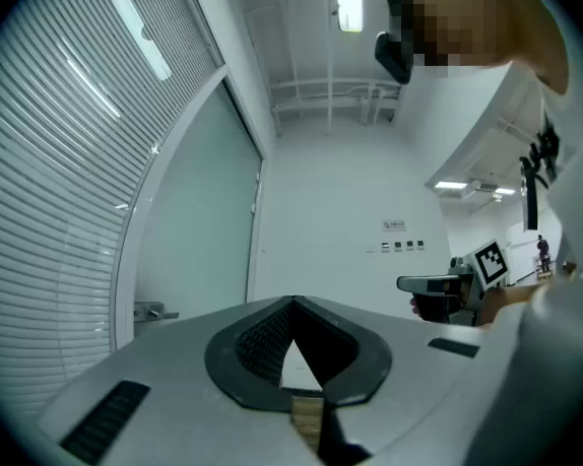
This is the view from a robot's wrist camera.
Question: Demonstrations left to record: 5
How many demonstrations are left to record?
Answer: 5 demonstrations.

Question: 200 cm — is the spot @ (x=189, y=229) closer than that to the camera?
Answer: yes

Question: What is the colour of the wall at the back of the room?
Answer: The wall at the back of the room is white.

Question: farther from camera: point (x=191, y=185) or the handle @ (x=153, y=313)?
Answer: point (x=191, y=185)

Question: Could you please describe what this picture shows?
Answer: The picture shows a wide-angle view of a pale room with a door and slatted blinds on the left, a person partly visible on the right with a device bearing a square black-and-white marker, and dark gripper parts in the foreground.

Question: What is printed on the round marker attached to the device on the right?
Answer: The marker is square, not round; it bears a black-and-white pattern.

